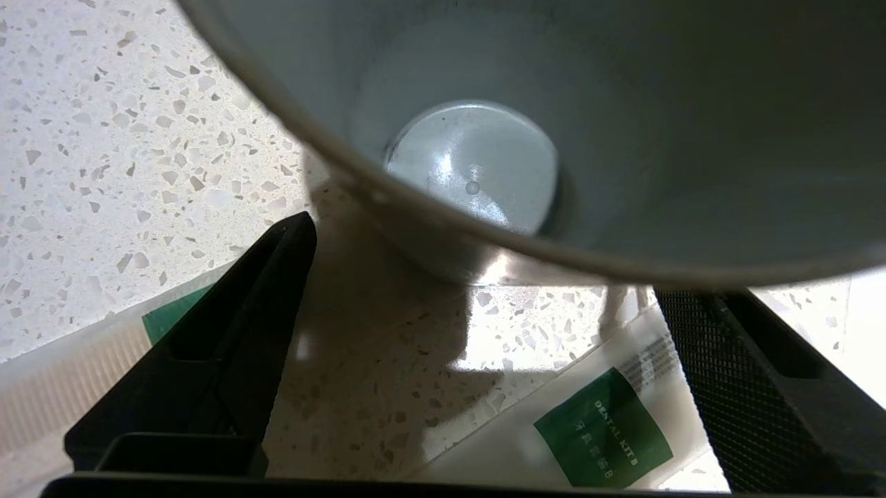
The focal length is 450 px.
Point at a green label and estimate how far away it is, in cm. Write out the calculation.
Position in the image: (602, 436)
Edges: (560, 467), (646, 409)
Apparent size = √((646 − 560)² + (467 − 409)²) = 104 px
True size ≈ 2.8 cm
Distance = focal length × true size / apparent size = 450 × 2.8 / 104 = 12.1 cm
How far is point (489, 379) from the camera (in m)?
0.131
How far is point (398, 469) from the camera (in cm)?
12.6
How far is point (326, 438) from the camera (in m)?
0.127
